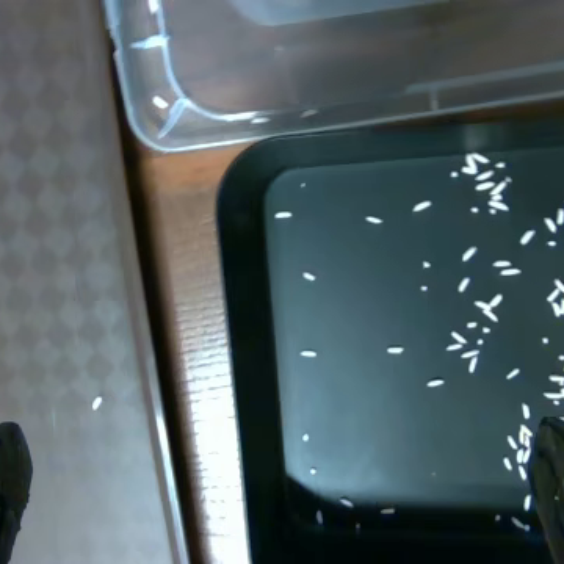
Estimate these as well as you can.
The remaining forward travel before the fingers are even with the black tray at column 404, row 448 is 0.101 m.
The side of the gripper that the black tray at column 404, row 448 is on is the right.
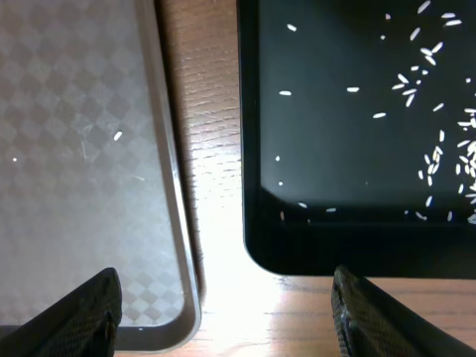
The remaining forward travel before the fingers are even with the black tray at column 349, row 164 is 0.111 m.
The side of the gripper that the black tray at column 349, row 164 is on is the right.
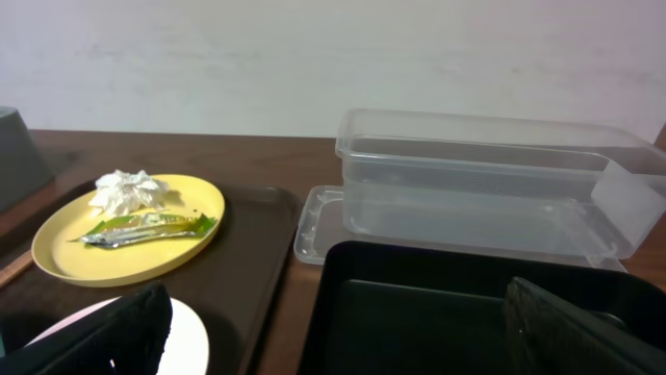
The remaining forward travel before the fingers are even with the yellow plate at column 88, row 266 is 0.188 m.
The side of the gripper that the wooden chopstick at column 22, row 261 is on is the left.
